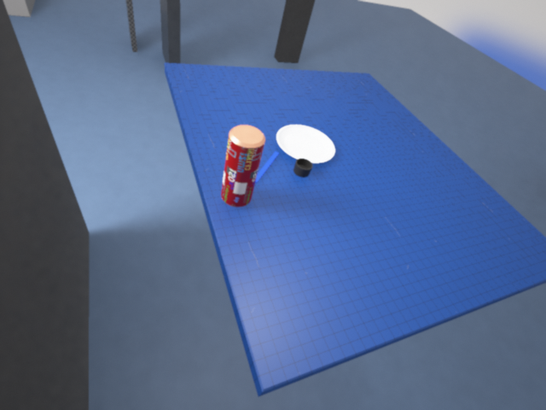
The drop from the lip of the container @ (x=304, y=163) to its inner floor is 0.017 m.
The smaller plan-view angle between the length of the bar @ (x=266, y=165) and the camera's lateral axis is 66 degrees.
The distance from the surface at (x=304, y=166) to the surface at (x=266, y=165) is 0.081 m.
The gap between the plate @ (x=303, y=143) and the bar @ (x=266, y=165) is 0.011 m.
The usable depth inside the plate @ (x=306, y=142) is 0.008 m.
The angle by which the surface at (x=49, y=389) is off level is 90 degrees.
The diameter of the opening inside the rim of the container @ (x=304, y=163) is 0.031 m.
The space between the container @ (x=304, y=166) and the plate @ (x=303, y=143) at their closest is 0.007 m.
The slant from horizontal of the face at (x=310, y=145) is 0 degrees.
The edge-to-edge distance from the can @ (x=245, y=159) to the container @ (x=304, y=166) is 0.115 m.
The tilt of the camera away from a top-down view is 44 degrees.
